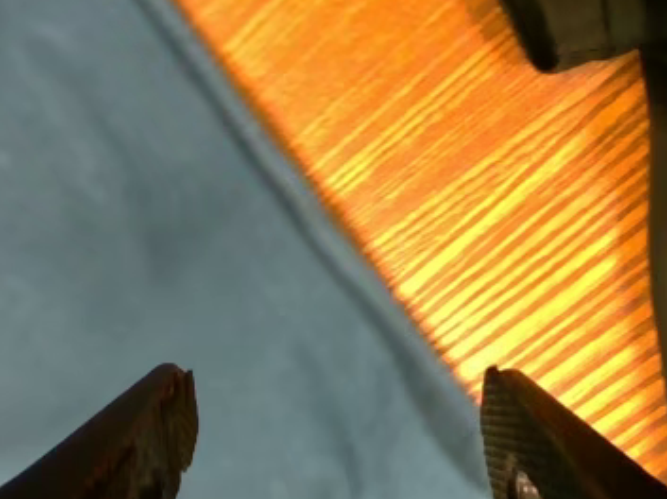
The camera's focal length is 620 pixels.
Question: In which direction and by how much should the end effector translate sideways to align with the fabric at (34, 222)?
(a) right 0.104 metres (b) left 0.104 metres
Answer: b

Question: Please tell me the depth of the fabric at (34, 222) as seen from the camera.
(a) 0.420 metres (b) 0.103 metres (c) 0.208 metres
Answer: c

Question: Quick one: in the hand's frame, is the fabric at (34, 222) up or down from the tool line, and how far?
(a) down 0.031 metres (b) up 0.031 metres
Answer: a

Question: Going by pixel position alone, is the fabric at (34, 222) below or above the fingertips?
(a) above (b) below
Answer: a

